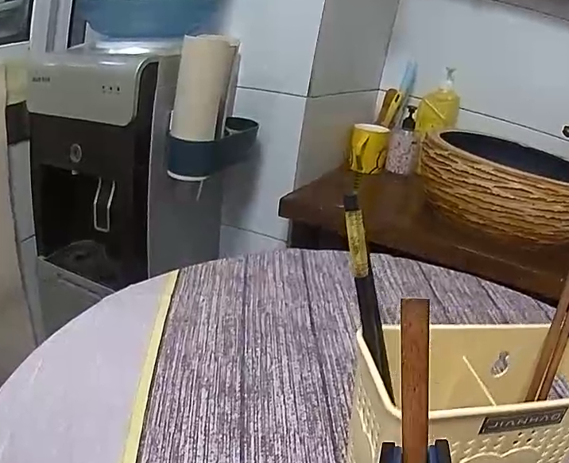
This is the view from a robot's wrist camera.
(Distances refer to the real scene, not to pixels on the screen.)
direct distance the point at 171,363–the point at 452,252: 52.0 cm.
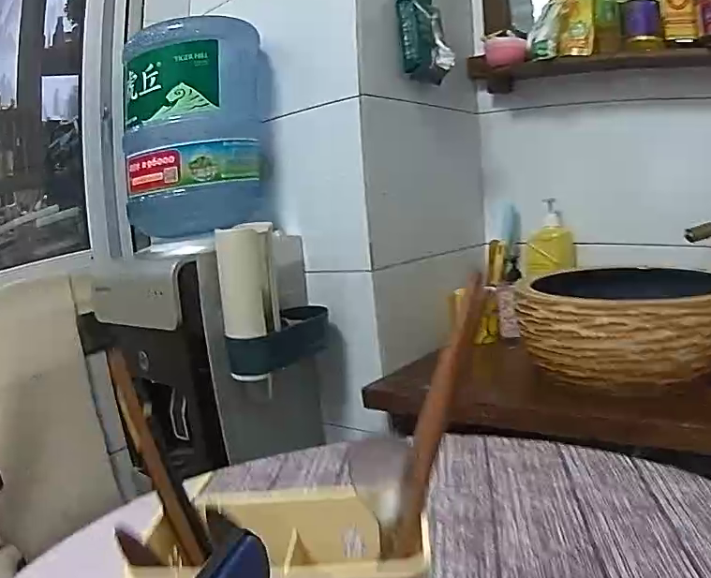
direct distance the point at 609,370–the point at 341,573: 61.4 cm.
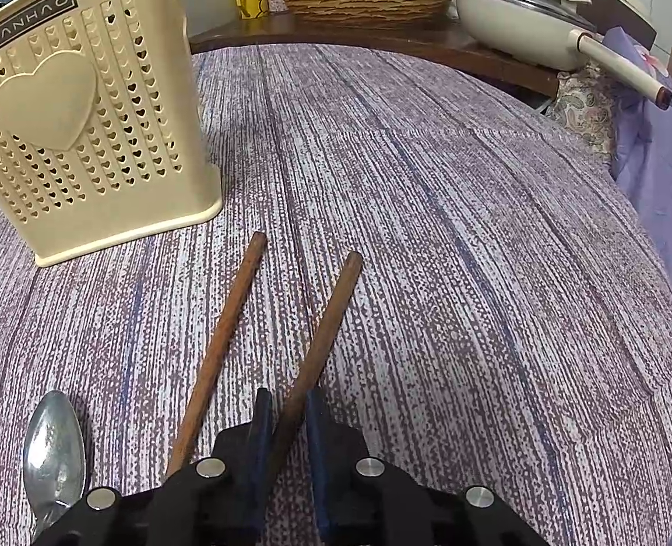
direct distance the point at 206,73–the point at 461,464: 48.8 cm.
